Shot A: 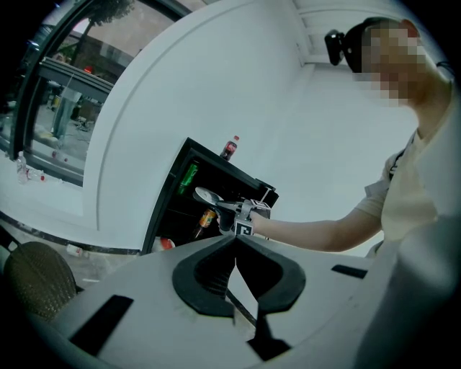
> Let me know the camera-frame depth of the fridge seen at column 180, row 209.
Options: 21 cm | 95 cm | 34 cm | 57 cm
57 cm
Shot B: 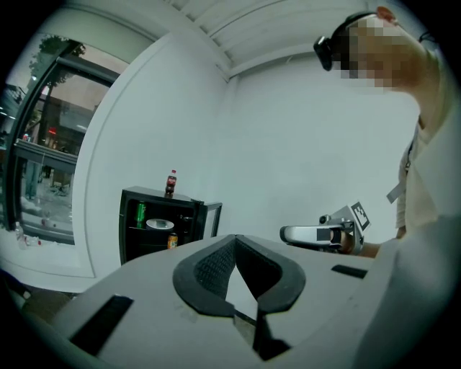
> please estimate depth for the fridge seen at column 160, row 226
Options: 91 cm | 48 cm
48 cm
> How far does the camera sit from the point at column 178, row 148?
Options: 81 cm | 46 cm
81 cm
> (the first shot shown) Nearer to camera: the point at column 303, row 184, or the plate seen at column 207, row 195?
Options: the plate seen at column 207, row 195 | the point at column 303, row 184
the plate seen at column 207, row 195
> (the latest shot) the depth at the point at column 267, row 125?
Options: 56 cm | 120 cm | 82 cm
82 cm
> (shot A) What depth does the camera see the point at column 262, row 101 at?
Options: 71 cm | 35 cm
71 cm
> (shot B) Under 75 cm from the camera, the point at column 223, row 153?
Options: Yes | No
No
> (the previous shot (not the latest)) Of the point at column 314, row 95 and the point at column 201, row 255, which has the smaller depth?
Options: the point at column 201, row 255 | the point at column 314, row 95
the point at column 201, row 255
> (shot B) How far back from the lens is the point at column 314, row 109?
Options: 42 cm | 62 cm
62 cm
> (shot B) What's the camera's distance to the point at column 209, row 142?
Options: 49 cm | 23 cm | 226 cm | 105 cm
105 cm
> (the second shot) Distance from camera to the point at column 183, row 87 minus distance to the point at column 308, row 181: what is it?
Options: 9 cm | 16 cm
16 cm
